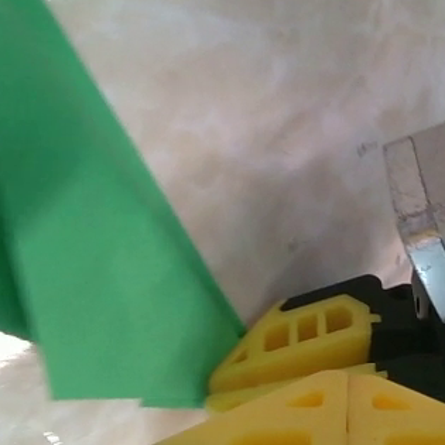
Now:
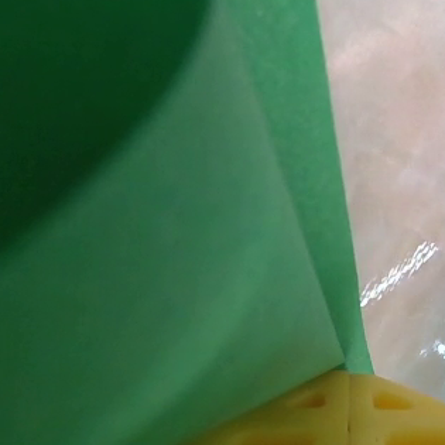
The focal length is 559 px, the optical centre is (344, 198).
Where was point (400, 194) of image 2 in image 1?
[175, 135]
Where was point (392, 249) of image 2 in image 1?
[179, 168]
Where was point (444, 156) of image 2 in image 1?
[203, 118]
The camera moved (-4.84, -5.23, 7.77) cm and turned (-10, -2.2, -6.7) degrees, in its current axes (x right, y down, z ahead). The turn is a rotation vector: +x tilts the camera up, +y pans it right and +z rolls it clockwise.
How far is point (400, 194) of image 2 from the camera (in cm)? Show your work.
Same point in image 1: (175, 135)
Lens distortion: small
Without the rotation = (175, 135) rotated by (10, 2.2, 6.7) degrees = (207, 16)
Parallax in x = 207 − 400 = -193 px
Pixels from centre = 207 − 344 = -137 px
Depth = (focal length × move right − pixels from centre × move ahead) ÷ parallax = (559 × (-4.84) − (-137) × 7.77) ÷ (-193) = (-2705.56 − (-1064.49)) ÷ (-193) = -1641.07 ÷ (-193) = 8.5 cm
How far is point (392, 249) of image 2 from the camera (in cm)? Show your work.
Same point in image 1: (179, 168)
Lens distortion: small
Without the rotation = (179, 168) rotated by (10, 2.2, 6.7) degrees = (208, 51)
Parallax in y = 51 − 249 = -198 px
Pixels from centre = 51 − 198 = -147 px
Depth = (focal length × move down − pixels from centre × move ahead) ÷ parallax = (559 × (-5.23) − (-147) × 7.77) ÷ (-198) = (-2923.57 − (-1142.19)) ÷ (-198) = -1781.38 ÷ (-198) = 9.0 cm
